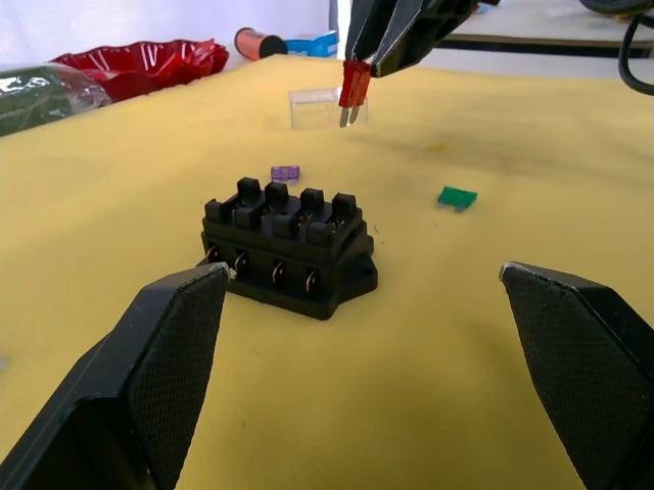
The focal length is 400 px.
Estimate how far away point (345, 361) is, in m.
0.138
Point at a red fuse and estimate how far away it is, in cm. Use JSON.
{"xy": [353, 90], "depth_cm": 12.9}
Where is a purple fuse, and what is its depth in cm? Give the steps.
Position in the image: (285, 174)
Edges: (271, 174), (299, 174)
Size in pixels = 299 − 271 = 28 px
Actual size ≈ 1.9 cm
Distance from the camera = focal length × actual size / size in pixels = 400 × 1.9 / 28 = 27.1 cm
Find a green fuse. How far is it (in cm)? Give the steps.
Position in the image: (456, 199)
Edges: (439, 196), (473, 203)
Size in pixels = √((473 − 439)² + (203 − 196)²) = 35 px
Actual size ≈ 1.9 cm
Distance from the camera = focal length × actual size / size in pixels = 400 × 1.9 / 35 = 21.7 cm
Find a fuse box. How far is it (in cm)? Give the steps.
Position in the image: (288, 247)
Edges: (202, 233), (374, 263)
Size in pixels = √((374 − 202)² + (263 − 233)²) = 175 px
Actual size ≈ 7.6 cm
Distance from the camera = focal length × actual size / size in pixels = 400 × 7.6 / 175 = 17.4 cm
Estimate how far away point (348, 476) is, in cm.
10.4
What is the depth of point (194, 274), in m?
0.088
